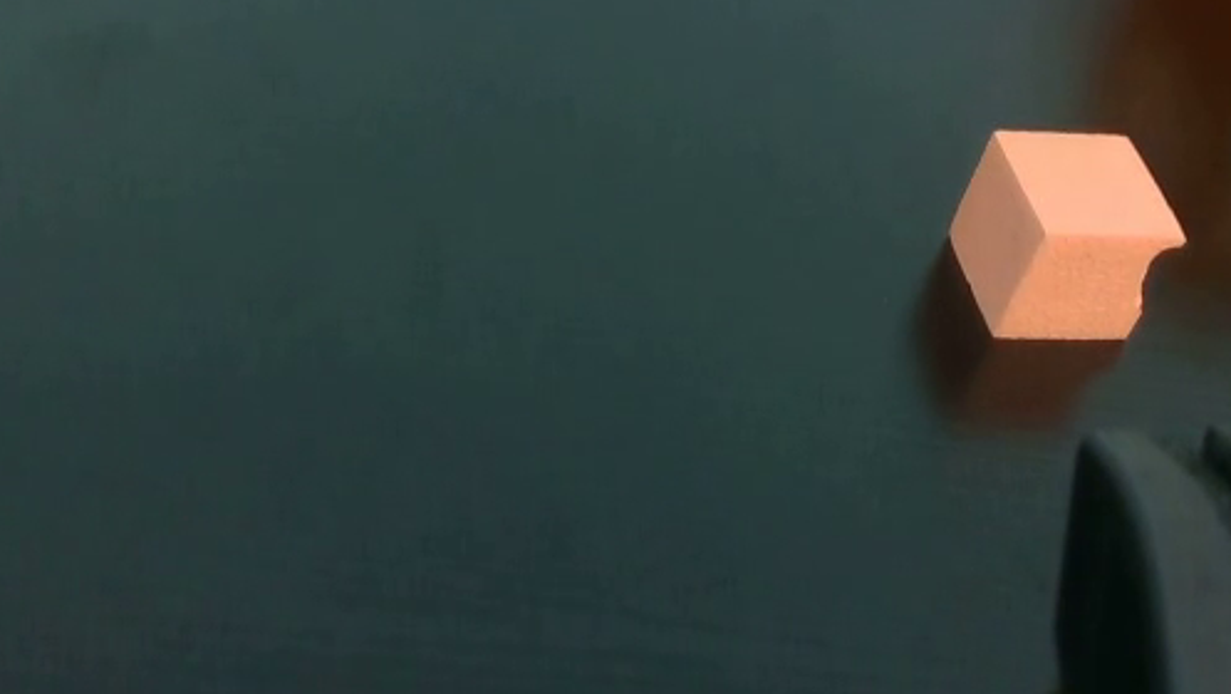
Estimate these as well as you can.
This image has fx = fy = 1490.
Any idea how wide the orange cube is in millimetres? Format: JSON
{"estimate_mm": 60}
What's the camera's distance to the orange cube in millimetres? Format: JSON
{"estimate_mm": 365}
